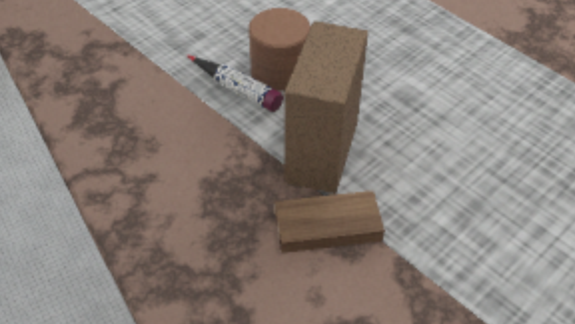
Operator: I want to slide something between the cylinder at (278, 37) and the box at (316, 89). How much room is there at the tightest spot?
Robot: around 3 cm
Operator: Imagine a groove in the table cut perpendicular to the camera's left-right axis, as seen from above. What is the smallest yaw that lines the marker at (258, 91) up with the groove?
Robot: around 54°
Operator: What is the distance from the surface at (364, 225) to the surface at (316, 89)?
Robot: around 10 cm
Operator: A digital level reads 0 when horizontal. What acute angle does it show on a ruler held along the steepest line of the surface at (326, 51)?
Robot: around 0°
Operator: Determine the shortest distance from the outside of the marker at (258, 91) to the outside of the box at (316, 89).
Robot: around 2 cm
